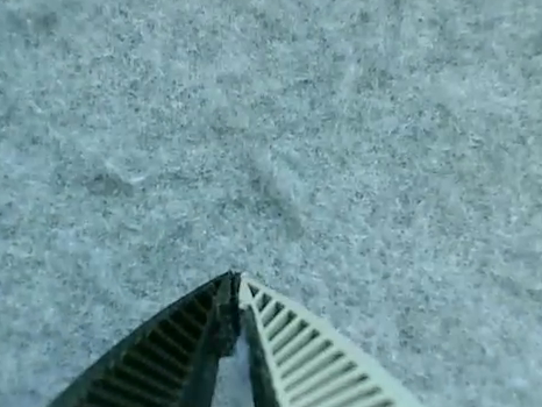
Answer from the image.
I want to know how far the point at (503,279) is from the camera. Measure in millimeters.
Approximately 135 mm
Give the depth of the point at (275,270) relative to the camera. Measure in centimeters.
Approximately 13.3 cm
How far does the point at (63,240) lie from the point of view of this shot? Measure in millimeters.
Approximately 133 mm
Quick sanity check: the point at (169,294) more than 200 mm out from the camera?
No
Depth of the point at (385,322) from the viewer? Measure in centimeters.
Approximately 13.3 cm
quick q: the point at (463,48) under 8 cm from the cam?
No
